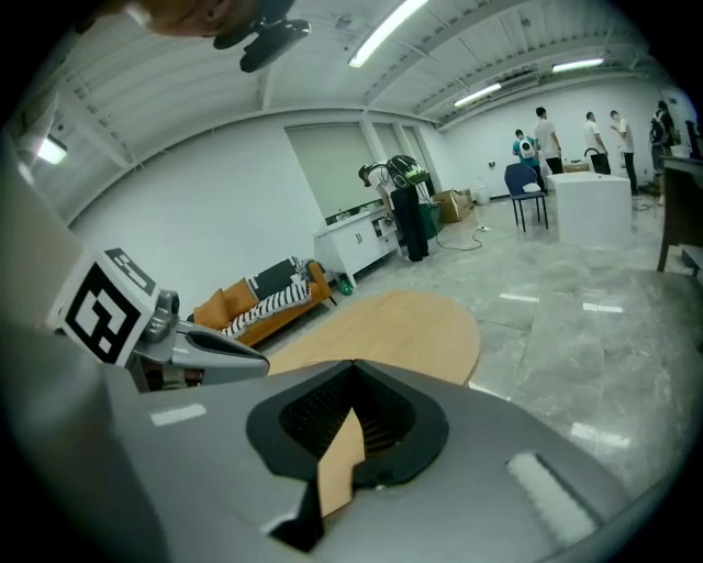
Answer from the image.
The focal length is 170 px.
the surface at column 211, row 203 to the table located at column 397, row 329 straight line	2.3 meters
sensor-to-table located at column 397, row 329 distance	0.4 meters
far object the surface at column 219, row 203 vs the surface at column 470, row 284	The surface at column 219, row 203
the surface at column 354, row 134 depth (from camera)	2.5 meters
